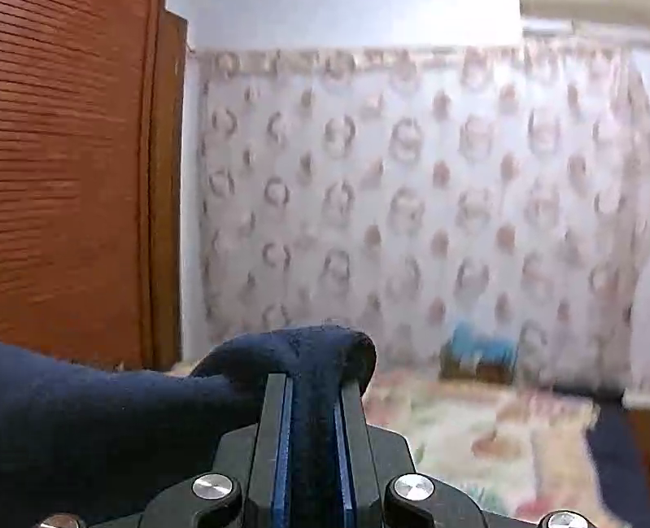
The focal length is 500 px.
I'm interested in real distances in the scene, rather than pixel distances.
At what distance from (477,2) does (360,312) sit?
156.3cm

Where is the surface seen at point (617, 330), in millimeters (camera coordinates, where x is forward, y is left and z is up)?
(2039, -1327, -304)

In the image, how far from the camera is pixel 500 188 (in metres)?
2.147

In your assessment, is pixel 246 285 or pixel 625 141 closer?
pixel 625 141

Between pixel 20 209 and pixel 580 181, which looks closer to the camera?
pixel 20 209

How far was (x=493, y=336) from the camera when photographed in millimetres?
2229

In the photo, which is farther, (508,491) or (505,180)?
(505,180)

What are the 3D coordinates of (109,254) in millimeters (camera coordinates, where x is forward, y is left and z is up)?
(1499, 673, 30)

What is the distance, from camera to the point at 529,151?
6.830ft

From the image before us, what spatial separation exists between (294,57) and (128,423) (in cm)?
242.8

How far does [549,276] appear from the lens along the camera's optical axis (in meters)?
2.114

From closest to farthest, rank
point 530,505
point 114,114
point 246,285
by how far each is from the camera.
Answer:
point 530,505, point 114,114, point 246,285

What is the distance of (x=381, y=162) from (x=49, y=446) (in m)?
2.250

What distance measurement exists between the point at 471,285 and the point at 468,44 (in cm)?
109.6

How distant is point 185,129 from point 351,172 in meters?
0.913

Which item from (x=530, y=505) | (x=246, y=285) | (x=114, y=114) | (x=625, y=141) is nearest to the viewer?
(x=530, y=505)

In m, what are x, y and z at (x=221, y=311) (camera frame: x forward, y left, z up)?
(2.631, 0.539, -0.247)

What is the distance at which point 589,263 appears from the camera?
204.5 centimetres

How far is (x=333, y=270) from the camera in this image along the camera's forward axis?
2.422 m

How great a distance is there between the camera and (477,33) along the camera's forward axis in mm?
2076

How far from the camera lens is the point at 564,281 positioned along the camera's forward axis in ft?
6.857

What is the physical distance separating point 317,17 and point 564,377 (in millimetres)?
2065

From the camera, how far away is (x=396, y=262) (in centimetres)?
233.5
